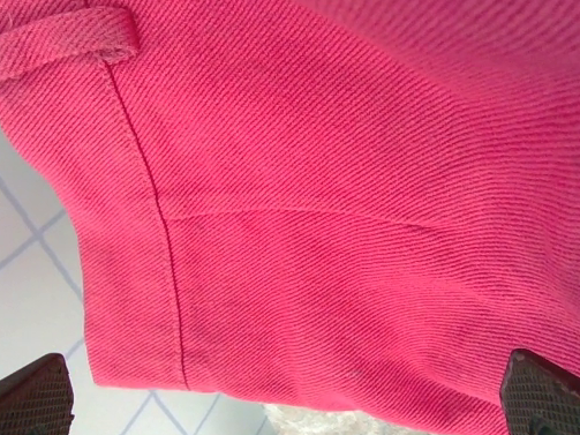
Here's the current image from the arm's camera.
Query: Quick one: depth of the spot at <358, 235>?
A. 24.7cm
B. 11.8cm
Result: B
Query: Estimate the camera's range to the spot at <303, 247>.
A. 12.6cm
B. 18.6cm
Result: A
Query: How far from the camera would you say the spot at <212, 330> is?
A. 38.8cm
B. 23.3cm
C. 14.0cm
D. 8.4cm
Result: C
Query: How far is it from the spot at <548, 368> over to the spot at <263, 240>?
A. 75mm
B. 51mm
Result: A
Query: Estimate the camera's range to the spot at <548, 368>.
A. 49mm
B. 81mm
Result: B
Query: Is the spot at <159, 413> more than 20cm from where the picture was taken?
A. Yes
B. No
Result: A
